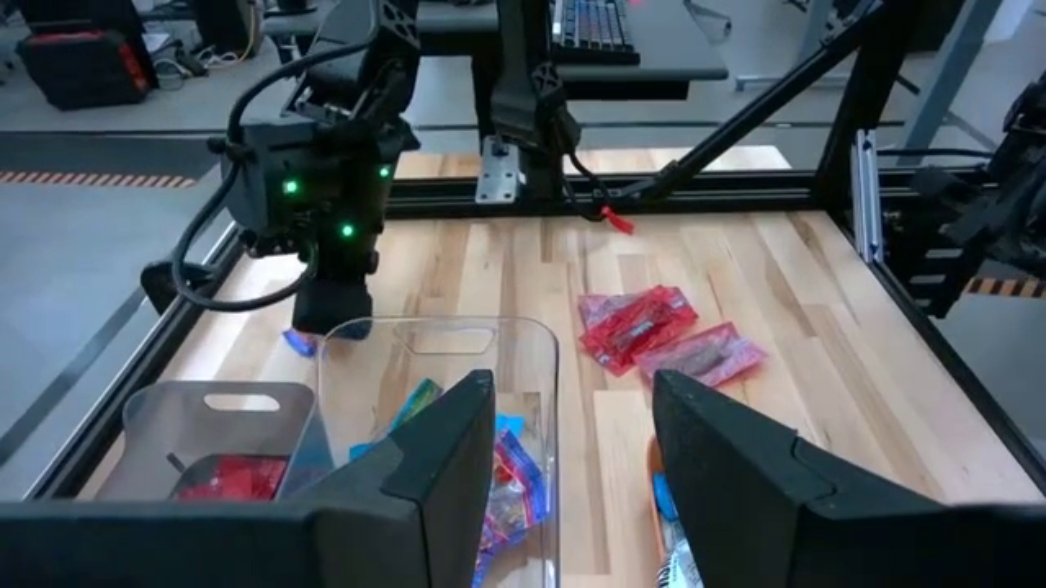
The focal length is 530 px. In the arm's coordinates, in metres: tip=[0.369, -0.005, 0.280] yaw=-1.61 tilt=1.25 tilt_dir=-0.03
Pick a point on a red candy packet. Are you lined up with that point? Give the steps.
Red candy packet: at (656, 317)
Spot straight below the gripper: below the image
Offset right in the image ≈ 0.106 m
Offset up in the image ≈ 0.317 m
Image right, in the arm's axes = (cos(yaw), sin(yaw)) = (cos(-1.61), sin(-1.61)) = (-0.039, -0.999)
Image up, in the arm's axes = (-sin(yaw), cos(yaw)) = (0.999, -0.039)
Move = offset right × image right + offset up × image up = 0.106 × (-0.039, -0.999) + 0.317 × (0.999, -0.039) = (0.313, -0.118) m
Target = tip + move = (0.369, -0.005) + (0.313, -0.118) = (0.682, -0.123) m
Length of the move = √(0.313² + (-0.118)²) = 0.335 m
Lined up (within 0.02 m)? 0.335 ≥ 0.02, so no
